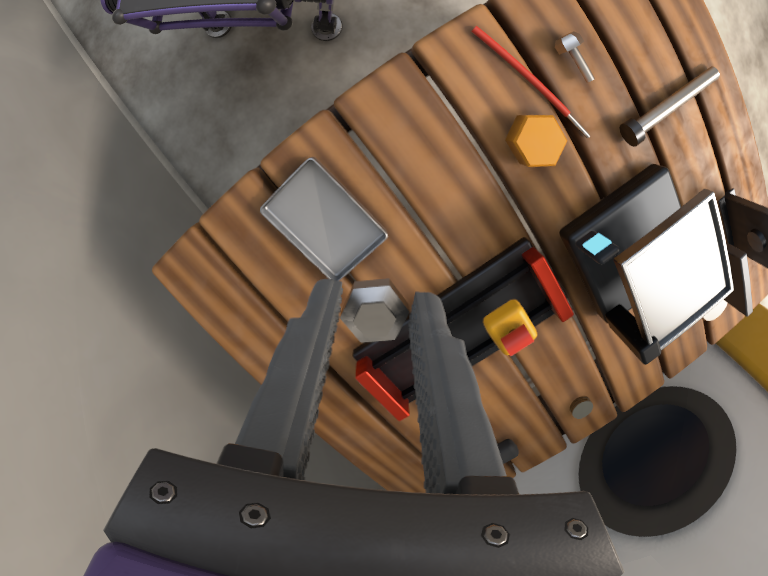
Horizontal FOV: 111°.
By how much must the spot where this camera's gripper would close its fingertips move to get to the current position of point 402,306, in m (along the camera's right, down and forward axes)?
(0.011, 0.001, -0.002)

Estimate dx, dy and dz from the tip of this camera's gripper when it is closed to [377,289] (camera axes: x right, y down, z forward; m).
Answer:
(0.001, -0.006, -0.005)

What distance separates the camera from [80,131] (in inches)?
30.81

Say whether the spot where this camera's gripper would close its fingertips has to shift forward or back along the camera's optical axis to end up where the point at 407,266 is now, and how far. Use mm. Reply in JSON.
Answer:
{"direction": "forward", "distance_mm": 324}

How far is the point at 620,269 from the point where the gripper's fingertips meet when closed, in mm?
316

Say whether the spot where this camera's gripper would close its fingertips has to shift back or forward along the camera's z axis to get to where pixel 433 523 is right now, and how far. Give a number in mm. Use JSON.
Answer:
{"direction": "back", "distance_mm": 115}

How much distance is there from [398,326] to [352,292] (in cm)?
2.5

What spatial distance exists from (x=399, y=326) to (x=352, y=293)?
0.025 meters

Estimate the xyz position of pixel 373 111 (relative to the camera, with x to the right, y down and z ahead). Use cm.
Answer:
(-1.2, -19.8, 41.4)

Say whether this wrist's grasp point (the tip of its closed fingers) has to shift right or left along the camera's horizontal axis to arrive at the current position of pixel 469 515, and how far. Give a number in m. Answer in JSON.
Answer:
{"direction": "right", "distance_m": 0.017}

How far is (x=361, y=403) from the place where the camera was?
59.0 centimetres

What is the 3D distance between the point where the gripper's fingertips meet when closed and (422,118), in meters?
0.322

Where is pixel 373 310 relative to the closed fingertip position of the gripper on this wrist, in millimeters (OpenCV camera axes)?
(-1, 2, -6)

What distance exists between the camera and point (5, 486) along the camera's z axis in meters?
0.297

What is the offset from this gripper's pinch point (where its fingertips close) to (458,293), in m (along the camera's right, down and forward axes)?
(0.097, 0.000, 0.324)

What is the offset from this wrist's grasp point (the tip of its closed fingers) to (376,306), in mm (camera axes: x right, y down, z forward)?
(0, 1, -7)

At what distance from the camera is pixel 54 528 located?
0.326 m

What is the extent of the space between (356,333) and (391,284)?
0.086ft

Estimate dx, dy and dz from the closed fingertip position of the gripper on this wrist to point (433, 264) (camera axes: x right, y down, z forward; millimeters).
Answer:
(65, -36, 324)

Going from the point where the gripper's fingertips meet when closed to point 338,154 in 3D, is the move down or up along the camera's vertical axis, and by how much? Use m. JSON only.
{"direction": "up", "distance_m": 0.160}
